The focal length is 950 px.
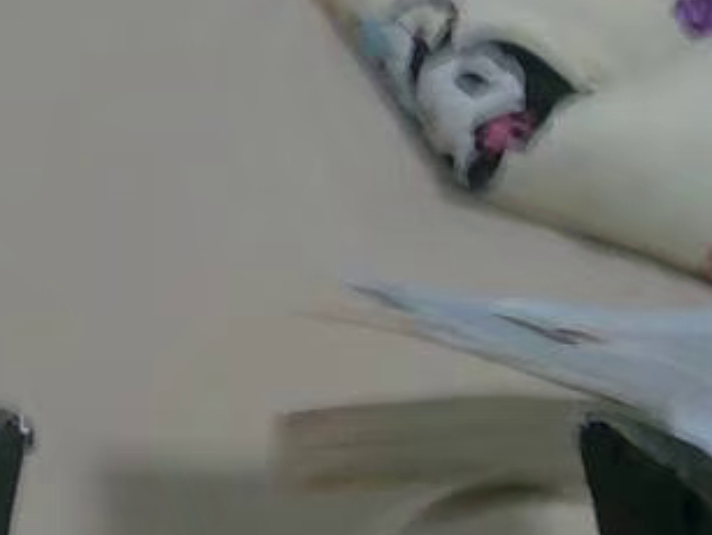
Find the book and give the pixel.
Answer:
[648, 384]

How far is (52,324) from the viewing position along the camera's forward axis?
48.3cm

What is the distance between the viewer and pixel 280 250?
1.822 ft

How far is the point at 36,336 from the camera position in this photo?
0.48 meters

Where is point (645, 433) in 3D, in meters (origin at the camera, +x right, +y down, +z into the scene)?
(0.031, 0.018, 0.107)

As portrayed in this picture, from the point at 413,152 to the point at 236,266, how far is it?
16.3 centimetres

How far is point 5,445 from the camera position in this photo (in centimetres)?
10.0

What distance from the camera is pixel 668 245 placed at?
0.62 metres

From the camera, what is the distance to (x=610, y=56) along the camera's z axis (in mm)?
680

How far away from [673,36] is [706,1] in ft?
0.23

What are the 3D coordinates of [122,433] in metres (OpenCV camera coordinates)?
(-0.114, 0.081, 0.454)

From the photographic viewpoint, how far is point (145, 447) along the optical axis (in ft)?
1.49

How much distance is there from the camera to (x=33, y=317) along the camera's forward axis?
484mm

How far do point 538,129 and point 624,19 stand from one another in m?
0.19

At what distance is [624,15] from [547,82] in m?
0.15
